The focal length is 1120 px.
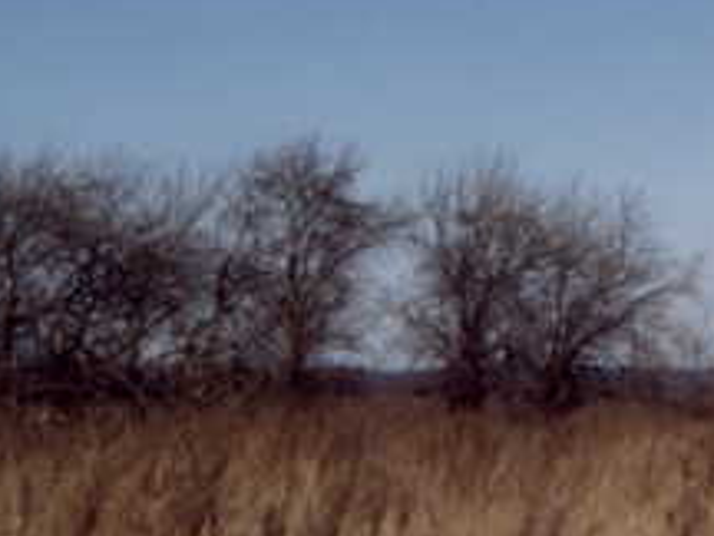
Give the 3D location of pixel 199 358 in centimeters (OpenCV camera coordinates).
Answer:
(-90, 55, 688)

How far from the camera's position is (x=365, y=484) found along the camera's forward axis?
20.7 feet

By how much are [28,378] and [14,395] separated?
0.83ft

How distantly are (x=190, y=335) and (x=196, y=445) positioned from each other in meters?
0.93

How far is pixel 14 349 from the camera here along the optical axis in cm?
594

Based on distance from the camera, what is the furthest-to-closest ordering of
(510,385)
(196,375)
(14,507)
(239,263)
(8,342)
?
(510,385), (239,263), (196,375), (8,342), (14,507)

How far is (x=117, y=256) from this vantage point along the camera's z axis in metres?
8.03

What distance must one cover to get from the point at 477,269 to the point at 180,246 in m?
19.9

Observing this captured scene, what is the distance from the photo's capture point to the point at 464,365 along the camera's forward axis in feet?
91.5

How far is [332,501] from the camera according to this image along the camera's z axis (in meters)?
5.65

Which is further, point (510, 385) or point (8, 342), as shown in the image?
point (510, 385)

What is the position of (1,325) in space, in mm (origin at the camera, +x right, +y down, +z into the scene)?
(-1692, 297, 5879)

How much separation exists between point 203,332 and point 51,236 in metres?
5.62

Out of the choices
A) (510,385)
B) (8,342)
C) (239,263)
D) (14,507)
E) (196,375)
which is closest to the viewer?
(14,507)

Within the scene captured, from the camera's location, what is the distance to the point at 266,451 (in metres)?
6.83

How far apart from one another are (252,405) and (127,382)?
2000 mm

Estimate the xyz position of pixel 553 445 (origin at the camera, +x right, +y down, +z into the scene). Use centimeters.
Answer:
(162, 147, 912)

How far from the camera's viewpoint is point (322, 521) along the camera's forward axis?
5228 millimetres

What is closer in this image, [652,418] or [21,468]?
[21,468]

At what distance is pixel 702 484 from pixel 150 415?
3.32m

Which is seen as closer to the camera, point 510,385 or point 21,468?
point 21,468

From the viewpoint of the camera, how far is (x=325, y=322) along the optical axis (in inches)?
1048

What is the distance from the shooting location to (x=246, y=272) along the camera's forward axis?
10153 mm
